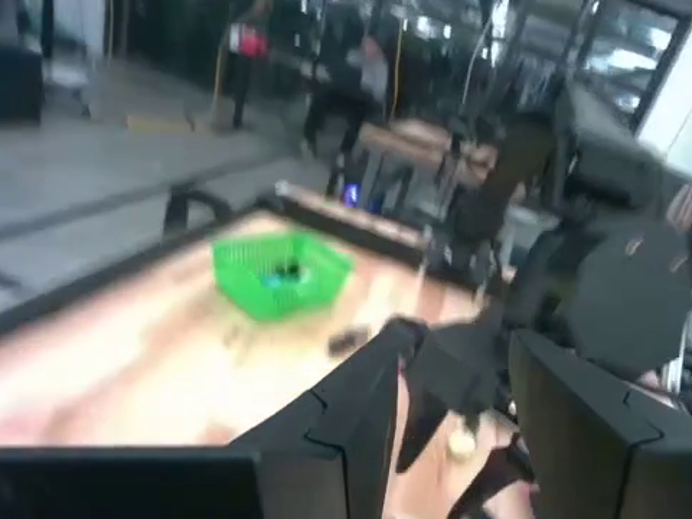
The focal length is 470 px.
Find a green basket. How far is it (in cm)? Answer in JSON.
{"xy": [271, 296], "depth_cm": 52.2}
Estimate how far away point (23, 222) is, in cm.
210.1
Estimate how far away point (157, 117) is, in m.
4.07
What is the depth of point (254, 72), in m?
4.43
